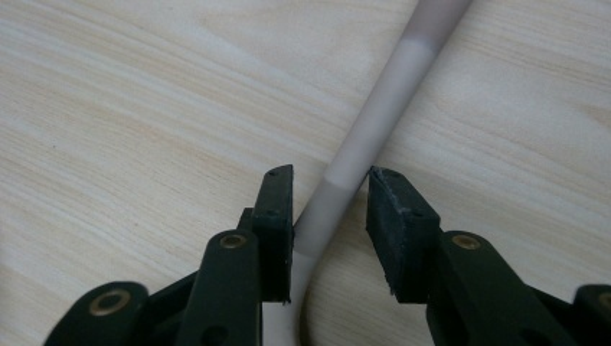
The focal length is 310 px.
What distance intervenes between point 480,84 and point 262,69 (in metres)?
0.086

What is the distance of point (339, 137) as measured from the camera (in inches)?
4.89

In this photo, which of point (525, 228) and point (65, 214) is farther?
point (65, 214)

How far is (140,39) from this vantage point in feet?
0.463

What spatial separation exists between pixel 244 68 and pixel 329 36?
0.125ft

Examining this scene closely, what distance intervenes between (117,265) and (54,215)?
38 mm

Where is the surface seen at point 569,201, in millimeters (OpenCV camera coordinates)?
(95, 10, 111)

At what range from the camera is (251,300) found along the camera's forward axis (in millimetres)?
53

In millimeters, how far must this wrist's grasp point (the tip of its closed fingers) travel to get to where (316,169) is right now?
15

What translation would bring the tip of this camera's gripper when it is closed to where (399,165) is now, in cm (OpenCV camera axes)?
(2.8, -0.9, 0.8)

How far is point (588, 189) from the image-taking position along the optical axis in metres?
0.111

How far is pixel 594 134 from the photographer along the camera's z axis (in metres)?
0.113

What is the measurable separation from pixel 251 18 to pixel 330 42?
3.7 centimetres

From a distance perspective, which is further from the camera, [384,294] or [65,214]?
[65,214]

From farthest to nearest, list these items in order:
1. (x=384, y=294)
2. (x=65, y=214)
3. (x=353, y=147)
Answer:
(x=65, y=214) > (x=384, y=294) > (x=353, y=147)

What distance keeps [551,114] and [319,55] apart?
9.1 centimetres

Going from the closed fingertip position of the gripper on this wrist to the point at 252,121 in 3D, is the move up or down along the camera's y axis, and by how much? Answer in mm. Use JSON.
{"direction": "up", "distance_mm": 28}

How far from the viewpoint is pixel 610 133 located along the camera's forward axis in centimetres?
11.2

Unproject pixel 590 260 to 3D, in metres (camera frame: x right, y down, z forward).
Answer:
(0.099, 0.031, 0.109)

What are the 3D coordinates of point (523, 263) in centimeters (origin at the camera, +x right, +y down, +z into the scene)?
(7.8, 3.2, 11.1)

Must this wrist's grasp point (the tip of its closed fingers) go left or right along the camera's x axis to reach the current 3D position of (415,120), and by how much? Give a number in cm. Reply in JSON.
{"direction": "right", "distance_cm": 3.4}

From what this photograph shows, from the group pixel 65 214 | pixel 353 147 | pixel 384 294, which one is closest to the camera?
pixel 353 147

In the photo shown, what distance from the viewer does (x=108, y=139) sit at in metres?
0.137

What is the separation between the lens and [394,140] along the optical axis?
12.1 centimetres

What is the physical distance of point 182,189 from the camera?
0.426ft

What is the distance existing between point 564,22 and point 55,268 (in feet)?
0.749
